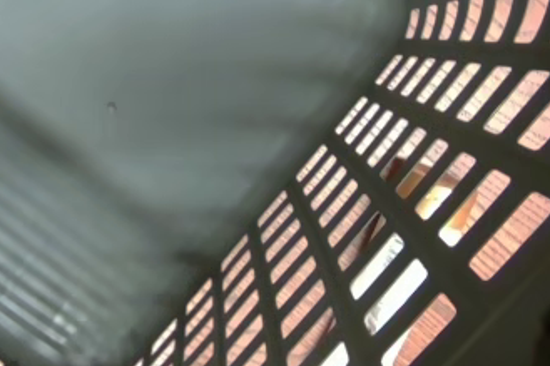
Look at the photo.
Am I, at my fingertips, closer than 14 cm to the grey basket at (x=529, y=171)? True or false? true
